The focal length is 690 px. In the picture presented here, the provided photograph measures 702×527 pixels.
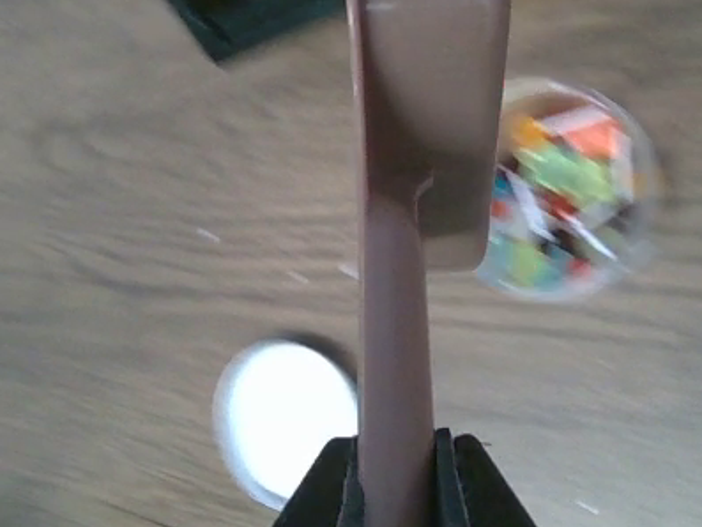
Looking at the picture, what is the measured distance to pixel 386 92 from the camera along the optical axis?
10.1cm

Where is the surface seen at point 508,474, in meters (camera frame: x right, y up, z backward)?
(0.071, -0.095, -0.312)

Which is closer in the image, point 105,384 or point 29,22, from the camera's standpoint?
point 105,384

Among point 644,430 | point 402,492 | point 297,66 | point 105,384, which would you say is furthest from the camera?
point 105,384

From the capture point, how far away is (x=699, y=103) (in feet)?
0.913

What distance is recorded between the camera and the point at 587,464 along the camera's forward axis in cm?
29.5

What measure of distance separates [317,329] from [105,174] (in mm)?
194

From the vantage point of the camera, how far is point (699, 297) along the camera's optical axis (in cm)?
27.5

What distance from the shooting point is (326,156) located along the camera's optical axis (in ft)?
1.221

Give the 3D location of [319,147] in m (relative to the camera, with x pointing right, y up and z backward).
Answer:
(-0.017, 0.063, -0.375)

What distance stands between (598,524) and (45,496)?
1.172 feet

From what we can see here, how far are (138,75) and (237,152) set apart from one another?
0.104m

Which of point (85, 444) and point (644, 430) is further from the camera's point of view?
point (85, 444)

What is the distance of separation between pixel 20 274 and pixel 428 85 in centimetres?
46.7

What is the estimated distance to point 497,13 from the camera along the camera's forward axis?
92mm

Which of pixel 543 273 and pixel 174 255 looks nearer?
pixel 543 273

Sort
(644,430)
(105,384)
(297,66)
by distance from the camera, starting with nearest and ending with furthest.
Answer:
(644,430) → (297,66) → (105,384)

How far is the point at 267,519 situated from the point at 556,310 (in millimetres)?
193

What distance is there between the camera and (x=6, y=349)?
0.500m

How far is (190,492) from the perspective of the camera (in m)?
0.408

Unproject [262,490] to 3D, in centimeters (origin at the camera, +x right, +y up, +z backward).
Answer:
(-4.6, -12.0, -37.4)

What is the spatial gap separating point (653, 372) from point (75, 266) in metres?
0.364

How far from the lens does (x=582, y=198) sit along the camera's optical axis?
300 mm
